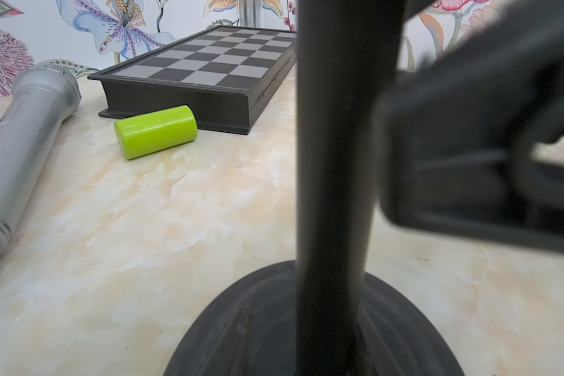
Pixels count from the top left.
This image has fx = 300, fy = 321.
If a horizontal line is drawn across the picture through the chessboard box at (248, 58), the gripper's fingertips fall below it.
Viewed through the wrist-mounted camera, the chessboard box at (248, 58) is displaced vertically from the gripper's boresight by 2.4 cm up.
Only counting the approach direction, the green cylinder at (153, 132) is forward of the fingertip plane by 15.6 cm.
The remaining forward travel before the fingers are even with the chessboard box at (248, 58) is 32.2 cm.
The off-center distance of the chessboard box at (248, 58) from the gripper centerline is 6.6 cm left.
